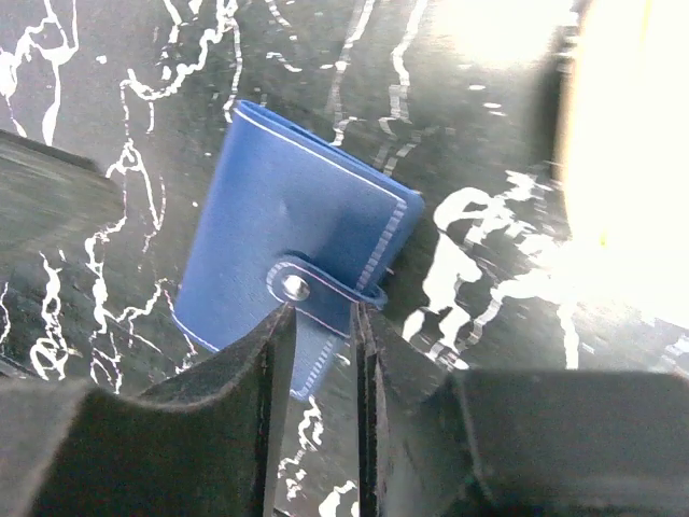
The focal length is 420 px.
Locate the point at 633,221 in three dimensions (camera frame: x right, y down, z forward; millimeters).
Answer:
(84, -12, 122)

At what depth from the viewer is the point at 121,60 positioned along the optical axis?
0.572 ft

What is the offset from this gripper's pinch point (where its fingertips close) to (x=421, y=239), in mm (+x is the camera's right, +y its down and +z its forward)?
(37, -26, 14)

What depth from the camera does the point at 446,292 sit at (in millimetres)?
168

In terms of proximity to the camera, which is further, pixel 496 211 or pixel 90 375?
pixel 90 375

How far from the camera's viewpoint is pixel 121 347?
0.239m

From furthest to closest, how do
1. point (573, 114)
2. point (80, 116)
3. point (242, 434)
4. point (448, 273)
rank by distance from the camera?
point (80, 116)
point (448, 273)
point (573, 114)
point (242, 434)

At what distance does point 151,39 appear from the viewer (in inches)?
6.58

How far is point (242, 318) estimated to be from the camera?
17.8cm

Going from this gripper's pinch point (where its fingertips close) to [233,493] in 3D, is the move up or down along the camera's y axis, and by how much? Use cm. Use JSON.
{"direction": "down", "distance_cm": 2.2}

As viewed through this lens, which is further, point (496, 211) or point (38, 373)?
point (38, 373)

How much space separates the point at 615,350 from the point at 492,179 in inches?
3.13

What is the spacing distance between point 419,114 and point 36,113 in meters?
0.180

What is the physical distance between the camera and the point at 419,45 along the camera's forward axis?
140 millimetres

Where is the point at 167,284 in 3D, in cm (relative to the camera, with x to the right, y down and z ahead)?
(-8.9, 1.1, 21.1)

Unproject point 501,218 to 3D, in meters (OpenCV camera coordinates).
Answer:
(0.056, -0.016, 0.152)

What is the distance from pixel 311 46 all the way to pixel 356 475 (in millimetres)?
201

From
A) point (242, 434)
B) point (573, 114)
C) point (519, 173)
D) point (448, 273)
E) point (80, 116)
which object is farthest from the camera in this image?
point (80, 116)

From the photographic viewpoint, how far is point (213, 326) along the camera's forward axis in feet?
0.604

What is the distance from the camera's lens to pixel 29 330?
260 millimetres

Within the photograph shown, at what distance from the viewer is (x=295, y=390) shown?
7.24 inches

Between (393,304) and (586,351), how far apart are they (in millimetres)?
75

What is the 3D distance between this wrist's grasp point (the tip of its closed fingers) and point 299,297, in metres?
0.017

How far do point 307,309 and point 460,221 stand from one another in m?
0.067

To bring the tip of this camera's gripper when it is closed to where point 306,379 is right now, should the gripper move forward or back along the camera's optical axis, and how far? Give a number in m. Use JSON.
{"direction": "forward", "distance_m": 0.031}

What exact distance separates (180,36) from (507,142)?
13.0 cm

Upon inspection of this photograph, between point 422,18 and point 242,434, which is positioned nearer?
point 242,434
